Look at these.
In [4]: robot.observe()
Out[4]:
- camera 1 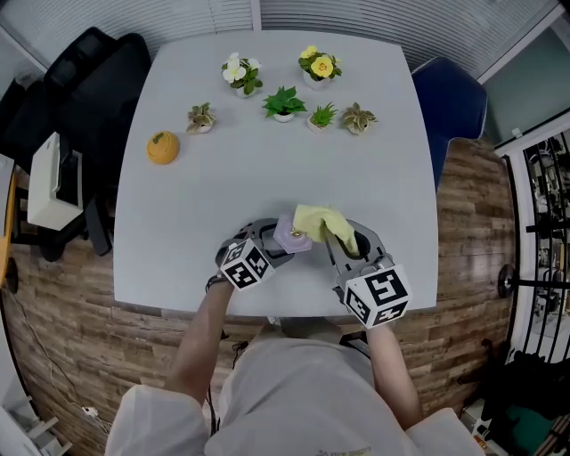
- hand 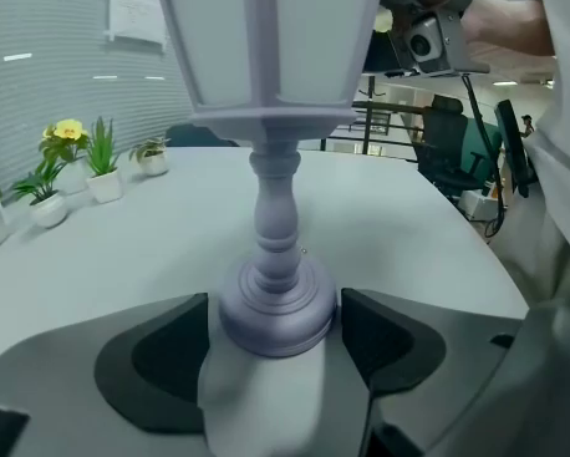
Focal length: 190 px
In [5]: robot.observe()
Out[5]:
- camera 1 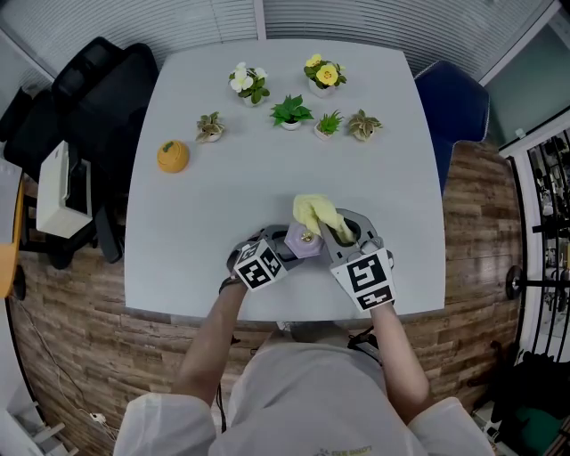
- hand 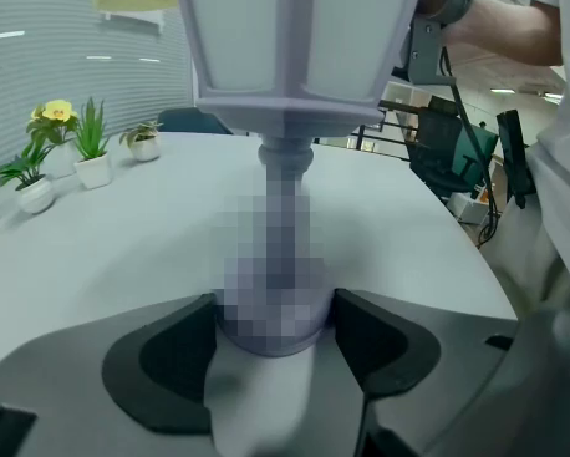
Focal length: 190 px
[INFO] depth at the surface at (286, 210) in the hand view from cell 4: 62 millimetres.
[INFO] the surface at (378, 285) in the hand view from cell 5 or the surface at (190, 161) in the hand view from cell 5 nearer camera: The surface at (378, 285) in the hand view from cell 5.
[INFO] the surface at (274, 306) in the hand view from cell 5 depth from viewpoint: 88 millimetres.
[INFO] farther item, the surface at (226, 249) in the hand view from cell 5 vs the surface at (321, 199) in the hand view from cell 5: The surface at (321, 199) in the hand view from cell 5.
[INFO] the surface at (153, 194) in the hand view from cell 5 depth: 211 millimetres.
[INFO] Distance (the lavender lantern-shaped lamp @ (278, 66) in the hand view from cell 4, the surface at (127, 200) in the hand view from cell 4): 324 millimetres.
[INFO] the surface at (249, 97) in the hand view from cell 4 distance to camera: 38 millimetres.
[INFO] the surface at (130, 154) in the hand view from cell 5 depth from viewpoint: 344 millimetres.
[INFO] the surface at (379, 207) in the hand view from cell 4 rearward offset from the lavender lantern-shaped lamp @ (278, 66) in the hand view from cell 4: 199 millimetres.
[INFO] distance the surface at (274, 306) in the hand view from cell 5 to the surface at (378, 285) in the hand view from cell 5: 89 millimetres.
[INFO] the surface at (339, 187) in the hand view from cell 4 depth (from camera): 284 millimetres.
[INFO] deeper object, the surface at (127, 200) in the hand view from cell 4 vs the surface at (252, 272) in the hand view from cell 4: The surface at (127, 200) in the hand view from cell 4.
